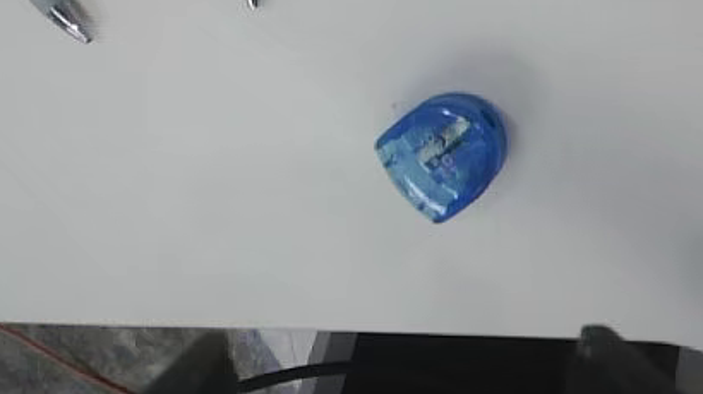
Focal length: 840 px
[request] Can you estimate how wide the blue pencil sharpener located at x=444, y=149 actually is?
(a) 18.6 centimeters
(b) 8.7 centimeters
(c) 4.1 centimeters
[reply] c
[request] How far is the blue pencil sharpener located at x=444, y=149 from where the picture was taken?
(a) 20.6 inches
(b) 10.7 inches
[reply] b
